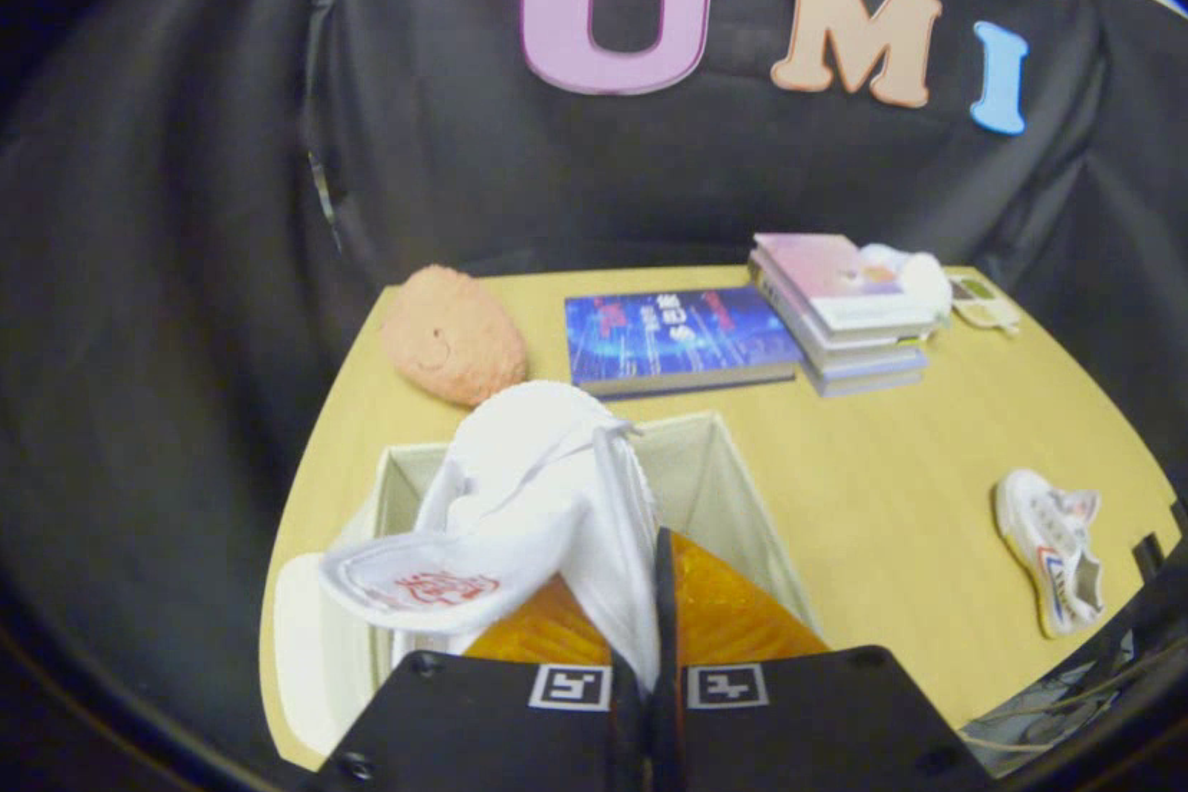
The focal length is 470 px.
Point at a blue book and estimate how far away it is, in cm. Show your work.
Location: (687, 337)
Edges: (568, 348), (790, 334)
Size in pixels = √((790 − 568)² + (348 − 334)²) = 222 px
Physical size ≈ 26.1 cm
Distance from the camera = focal length × physical size / size in pixels = 470 × 26.1 / 222 = 55.3 cm
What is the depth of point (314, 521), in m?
0.320
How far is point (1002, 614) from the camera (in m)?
0.274
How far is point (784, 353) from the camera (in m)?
0.518
